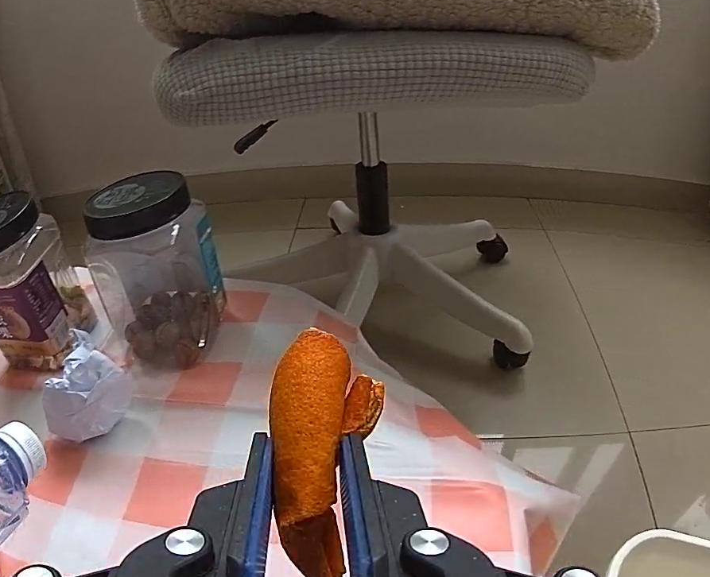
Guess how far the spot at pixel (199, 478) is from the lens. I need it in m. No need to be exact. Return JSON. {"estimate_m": 0.33}
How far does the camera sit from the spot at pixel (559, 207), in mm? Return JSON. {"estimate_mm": 1219}
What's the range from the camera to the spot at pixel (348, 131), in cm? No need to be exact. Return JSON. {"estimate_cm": 121}
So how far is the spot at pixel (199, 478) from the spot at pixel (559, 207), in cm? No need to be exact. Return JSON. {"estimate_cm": 116}
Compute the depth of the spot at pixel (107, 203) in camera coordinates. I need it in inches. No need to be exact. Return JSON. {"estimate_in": 15}
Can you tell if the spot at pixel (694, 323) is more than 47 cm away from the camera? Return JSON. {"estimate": true}
